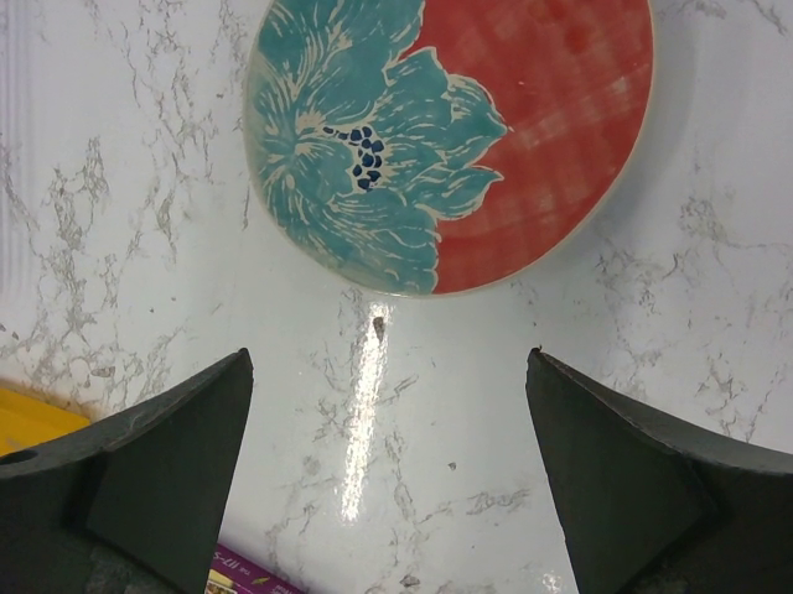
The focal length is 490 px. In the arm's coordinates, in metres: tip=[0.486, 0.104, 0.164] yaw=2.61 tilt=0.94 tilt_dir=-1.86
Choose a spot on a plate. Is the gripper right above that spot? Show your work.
Plate: pixel (434, 141)
Where the gripper would land: (468, 339)
Gap right in the image ≈ -0.010 m
Gap up in the image ≈ 0.108 m
Image right, in the arm's axes = (cos(yaw), sin(yaw)) = (cos(2.61), sin(2.61)) = (-0.862, 0.507)
Image up, in the arm's axes = (-sin(yaw), cos(yaw)) = (-0.507, -0.862)
Move = gap right × image right + gap up × image up = -0.010 × (-0.862, 0.507) + 0.108 × (-0.507, -0.862) = (-0.046, -0.098) m
Goal = tip + move = (0.486, 0.104) + (-0.046, -0.098) = (0.440, 0.006) m
Distance to move = √((-0.046)² + (-0.098)²) = 0.108 m
Lined up (within 0.02 m)? 0.108 ≥ 0.02, so no
